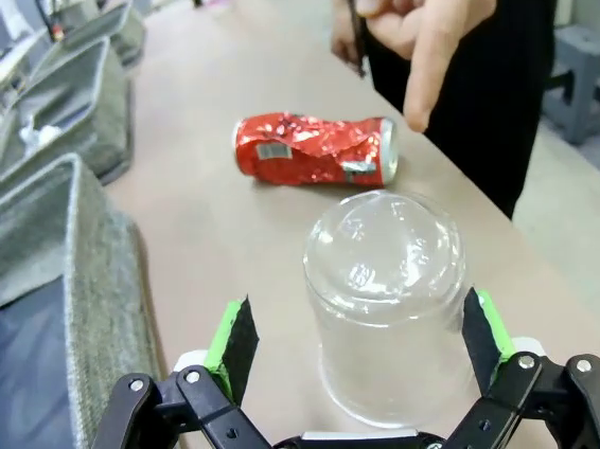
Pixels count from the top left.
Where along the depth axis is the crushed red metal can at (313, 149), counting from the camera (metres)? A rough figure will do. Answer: 0.28 metres
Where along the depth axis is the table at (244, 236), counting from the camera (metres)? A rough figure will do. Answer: 0.29 metres
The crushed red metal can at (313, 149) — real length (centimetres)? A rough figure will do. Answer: 13 centimetres
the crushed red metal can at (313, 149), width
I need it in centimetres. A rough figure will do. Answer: 5 centimetres
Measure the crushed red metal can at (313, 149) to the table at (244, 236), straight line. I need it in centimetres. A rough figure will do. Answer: 8 centimetres
